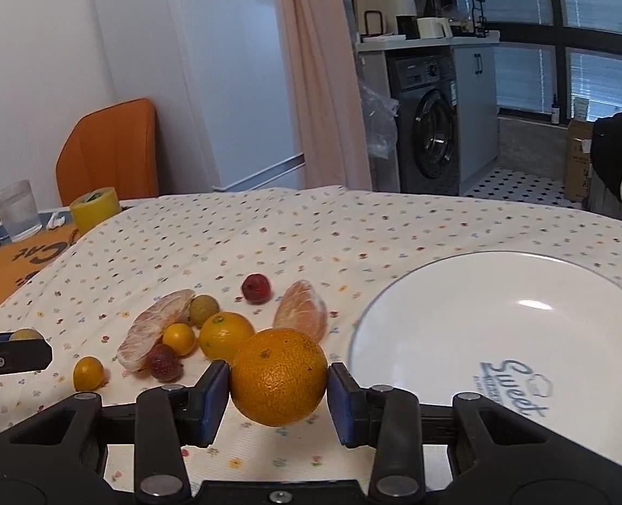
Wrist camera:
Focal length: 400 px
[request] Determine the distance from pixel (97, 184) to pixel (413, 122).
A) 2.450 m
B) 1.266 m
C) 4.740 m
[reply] B) 1.266 m
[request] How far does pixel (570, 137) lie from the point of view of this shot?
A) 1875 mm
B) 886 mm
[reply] A) 1875 mm
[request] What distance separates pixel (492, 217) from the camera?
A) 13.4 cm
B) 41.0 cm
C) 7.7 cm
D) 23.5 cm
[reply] B) 41.0 cm
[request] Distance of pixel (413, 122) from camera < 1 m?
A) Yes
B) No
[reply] B) No
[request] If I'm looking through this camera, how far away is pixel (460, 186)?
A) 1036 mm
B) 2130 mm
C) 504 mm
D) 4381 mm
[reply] B) 2130 mm
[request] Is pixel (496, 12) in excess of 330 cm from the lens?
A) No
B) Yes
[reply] A) No
